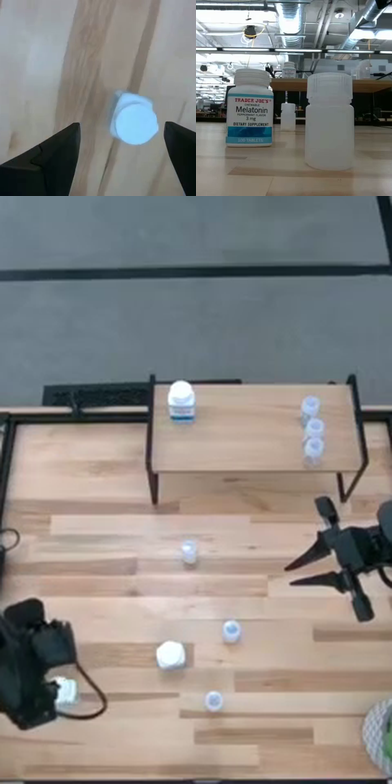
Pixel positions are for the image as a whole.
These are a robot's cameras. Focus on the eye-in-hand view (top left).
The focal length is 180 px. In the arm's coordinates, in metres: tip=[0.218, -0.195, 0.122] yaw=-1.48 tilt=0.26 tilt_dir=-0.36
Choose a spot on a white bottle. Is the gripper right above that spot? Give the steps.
White bottle: pixel (135, 121)
Where the gripper would land: (102, 102)
Gap right in the picture ≈ 0.021 m
Gap up in the picture ≈ -0.005 m
Picture right, in the arm's axes = (cos(yaw), sin(yaw)) = (cos(-1.48), sin(-1.48)) = (0.091, -0.996)
Picture up, in the arm's axes = (-sin(yaw), cos(yaw)) = (0.996, 0.091)
Move = gap right × picture right + gap up × picture up = 0.021 × (0.091, -0.996) + (-0.005) × (0.996, 0.091) = (-0.003, -0.021) m
Goal = tip + move = (0.218, -0.195) + (-0.003, -0.021) = (0.215, -0.216) m
Length of the move = √((-0.003)² + (-0.021)²) = 0.021 m
Lined up (within 0.02 m)? 0.021 ≥ 0.02, so no
